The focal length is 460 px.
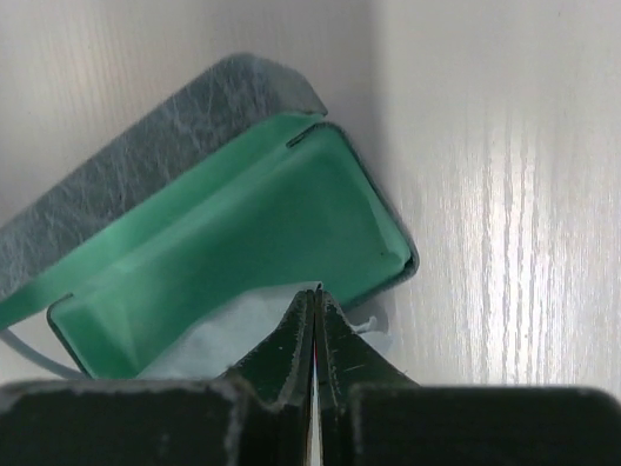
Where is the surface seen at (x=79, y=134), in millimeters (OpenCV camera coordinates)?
(-103, -44, 203)

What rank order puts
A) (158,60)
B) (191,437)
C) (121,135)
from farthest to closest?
(158,60), (121,135), (191,437)

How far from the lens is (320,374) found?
0.081 m

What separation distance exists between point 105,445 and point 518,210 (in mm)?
172

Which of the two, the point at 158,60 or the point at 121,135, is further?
the point at 158,60

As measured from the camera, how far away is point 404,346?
0.636 ft

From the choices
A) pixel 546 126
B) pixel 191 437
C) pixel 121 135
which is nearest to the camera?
pixel 191 437

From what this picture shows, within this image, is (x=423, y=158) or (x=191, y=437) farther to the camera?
(x=423, y=158)

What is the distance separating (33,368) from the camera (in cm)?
23.8

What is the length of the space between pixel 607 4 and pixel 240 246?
16.1 cm

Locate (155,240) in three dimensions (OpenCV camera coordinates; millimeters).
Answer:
(-69, 3, 203)

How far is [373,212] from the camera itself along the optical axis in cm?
18.1

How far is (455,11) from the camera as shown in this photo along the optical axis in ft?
0.535

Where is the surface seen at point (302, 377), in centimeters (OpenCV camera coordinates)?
(-0.2, 2.5, 7.9)

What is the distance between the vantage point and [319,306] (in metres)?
0.124

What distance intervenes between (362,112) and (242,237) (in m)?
0.072

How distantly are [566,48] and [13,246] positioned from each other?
0.187 meters

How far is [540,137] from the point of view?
0.166 metres

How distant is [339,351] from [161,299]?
143 millimetres

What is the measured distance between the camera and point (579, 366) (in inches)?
7.13

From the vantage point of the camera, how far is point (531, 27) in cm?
15.9

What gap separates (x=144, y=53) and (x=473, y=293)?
16.6 centimetres

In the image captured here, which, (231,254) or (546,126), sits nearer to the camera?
(546,126)
